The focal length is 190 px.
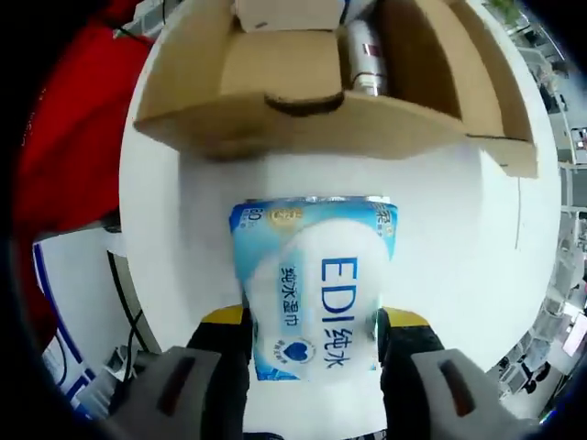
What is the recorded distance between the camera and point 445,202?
0.165 metres

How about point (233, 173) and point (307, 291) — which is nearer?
point (307, 291)

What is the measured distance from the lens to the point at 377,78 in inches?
4.37

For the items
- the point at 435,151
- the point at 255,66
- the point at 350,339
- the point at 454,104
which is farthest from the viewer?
the point at 435,151

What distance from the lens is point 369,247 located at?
83 mm

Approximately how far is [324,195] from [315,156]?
1.29 inches

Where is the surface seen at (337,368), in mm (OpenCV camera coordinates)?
(17, 85, 89)

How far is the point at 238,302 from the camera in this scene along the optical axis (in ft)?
0.524

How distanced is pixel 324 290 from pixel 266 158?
4.36 inches

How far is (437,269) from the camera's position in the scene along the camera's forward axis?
17.5cm

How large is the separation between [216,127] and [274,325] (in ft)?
0.335

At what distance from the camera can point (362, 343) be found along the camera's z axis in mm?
91

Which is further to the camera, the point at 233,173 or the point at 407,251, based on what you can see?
the point at 407,251

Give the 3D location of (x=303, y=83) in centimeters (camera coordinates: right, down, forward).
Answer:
(-0.5, -12.1, 13.6)

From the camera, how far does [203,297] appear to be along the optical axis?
157mm

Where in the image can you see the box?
[303, 128]

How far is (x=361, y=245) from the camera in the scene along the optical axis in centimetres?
8.2
